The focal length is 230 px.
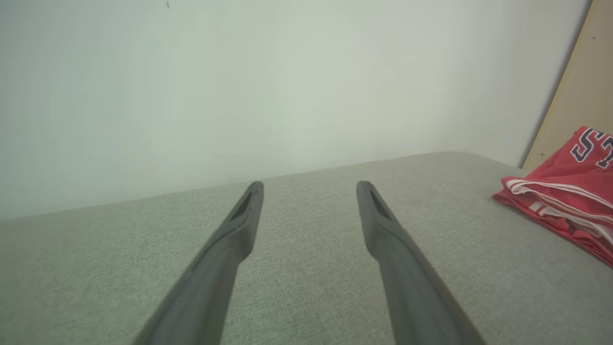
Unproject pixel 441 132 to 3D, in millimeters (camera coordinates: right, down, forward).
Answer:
(444, -166, 760)

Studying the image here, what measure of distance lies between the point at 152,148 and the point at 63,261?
11.07 inches

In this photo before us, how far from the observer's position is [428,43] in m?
0.59

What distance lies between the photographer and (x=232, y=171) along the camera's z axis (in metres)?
0.50

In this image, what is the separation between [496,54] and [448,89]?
21.5 cm

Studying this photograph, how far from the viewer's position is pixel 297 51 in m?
0.46

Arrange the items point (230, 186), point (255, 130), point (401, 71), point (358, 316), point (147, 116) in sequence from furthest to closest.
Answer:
point (401, 71), point (255, 130), point (147, 116), point (230, 186), point (358, 316)

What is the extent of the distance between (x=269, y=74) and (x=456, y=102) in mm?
614

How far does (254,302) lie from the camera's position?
162mm

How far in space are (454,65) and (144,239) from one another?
0.83 meters

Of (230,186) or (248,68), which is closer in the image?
(230,186)

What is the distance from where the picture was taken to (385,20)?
0.52 m

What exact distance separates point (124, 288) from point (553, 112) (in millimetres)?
1448

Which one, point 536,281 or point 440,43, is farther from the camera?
point 440,43

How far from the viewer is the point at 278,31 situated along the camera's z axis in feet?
1.41

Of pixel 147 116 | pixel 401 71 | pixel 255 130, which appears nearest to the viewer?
pixel 147 116

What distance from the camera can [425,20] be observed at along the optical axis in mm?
559

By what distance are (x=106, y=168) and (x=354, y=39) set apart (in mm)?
548

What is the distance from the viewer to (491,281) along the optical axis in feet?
0.66

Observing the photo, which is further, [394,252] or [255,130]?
[255,130]

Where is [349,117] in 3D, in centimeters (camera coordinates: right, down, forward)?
(10.6, -16.4, 57.9)

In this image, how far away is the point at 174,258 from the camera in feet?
0.62

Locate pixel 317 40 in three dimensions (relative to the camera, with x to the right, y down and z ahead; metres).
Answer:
(0.020, -0.292, 0.467)
